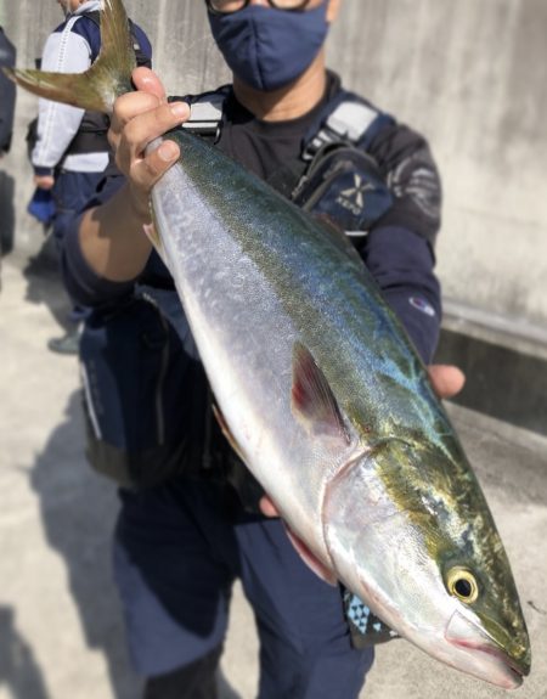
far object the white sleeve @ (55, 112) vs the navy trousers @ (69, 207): the navy trousers
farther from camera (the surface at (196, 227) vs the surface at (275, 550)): the surface at (275, 550)
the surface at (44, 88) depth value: 3.5 m
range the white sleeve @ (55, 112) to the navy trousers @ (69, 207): 0.9 m
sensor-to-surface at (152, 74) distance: 3.6 m
